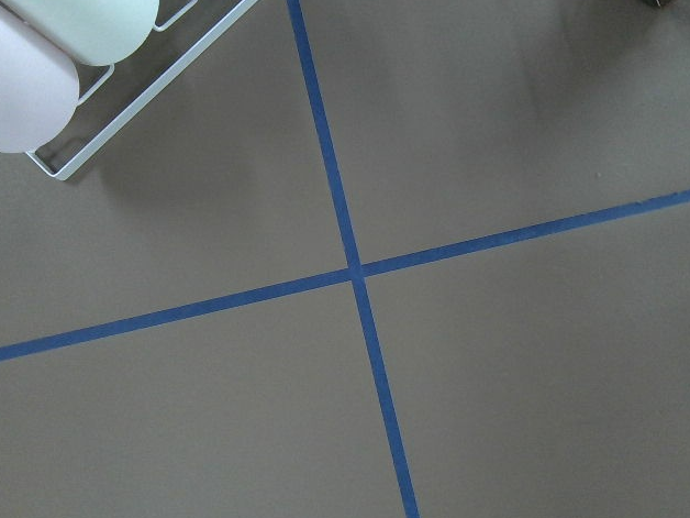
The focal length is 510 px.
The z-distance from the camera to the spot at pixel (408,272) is 0.397 m.
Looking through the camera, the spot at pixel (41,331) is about 0.385 m away.
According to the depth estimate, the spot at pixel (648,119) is 0.411 m from the camera.
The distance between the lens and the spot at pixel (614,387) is 0.396 m.
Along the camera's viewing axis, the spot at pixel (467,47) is 0.411 m out.
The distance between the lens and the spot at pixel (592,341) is 0.398 m.
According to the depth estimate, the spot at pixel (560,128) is 0.409 m from the camera.
